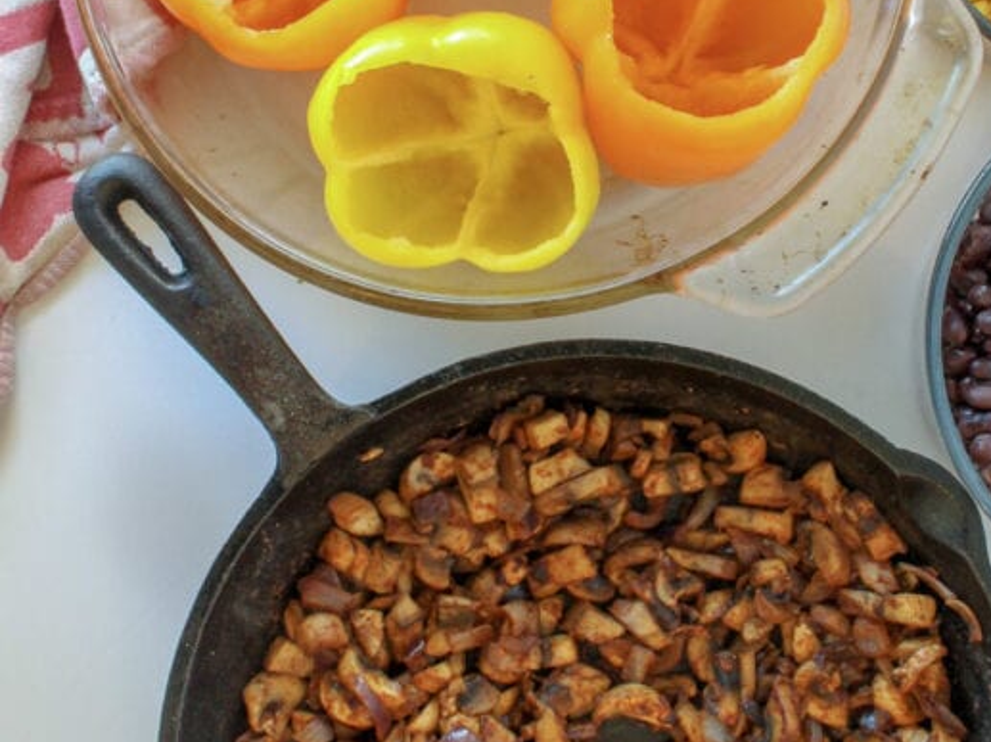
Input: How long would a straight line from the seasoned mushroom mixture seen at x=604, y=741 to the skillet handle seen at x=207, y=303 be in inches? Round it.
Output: About 7 inches.
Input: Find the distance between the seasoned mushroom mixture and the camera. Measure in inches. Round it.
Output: About 31 inches.
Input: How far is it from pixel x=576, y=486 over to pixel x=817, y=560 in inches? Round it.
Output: About 3 inches.
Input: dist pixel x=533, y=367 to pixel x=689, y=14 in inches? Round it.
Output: About 4 inches.
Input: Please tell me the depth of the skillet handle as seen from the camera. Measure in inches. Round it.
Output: About 29 inches.
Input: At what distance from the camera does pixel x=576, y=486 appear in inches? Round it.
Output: About 30 inches.
